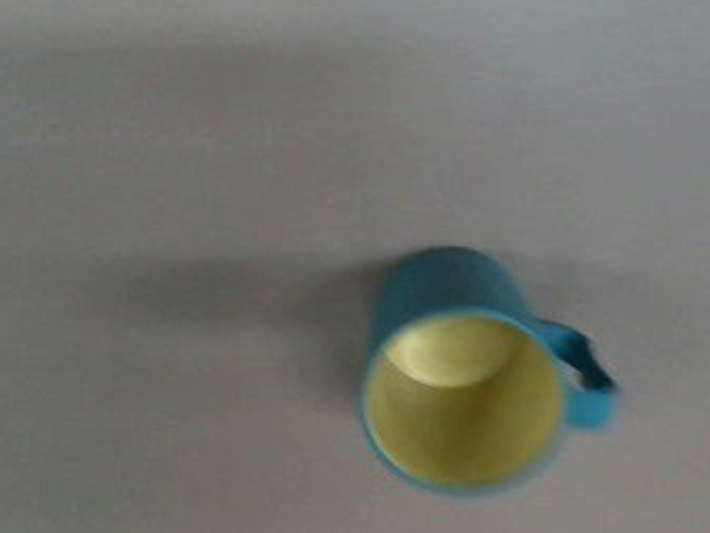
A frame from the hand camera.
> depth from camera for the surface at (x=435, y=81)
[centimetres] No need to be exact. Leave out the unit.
36
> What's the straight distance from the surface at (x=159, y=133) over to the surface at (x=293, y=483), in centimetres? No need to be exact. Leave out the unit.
19
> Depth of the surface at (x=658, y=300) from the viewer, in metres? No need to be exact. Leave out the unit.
0.39
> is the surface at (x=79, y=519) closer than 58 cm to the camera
yes
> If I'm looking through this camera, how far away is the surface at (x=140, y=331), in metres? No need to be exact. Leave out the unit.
0.40
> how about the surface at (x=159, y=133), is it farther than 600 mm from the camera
no
